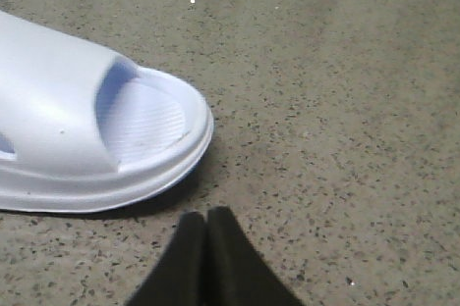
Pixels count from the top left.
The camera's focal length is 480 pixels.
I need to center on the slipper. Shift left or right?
Left.
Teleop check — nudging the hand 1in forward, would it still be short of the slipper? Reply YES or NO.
YES.
